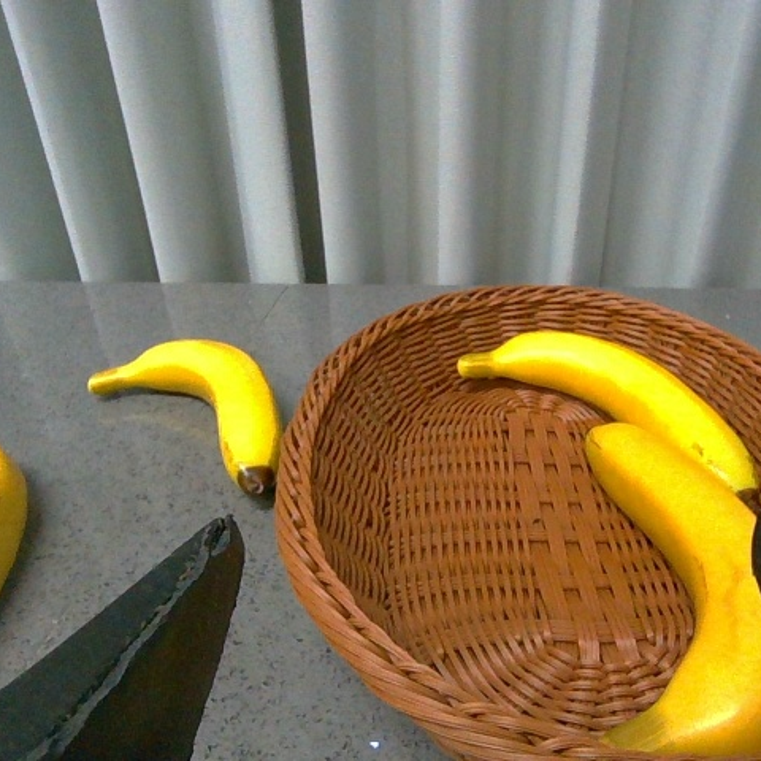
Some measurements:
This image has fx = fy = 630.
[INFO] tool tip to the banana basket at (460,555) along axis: 5.5in
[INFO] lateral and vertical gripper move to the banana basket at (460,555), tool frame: 0.3in right / 5.7in down
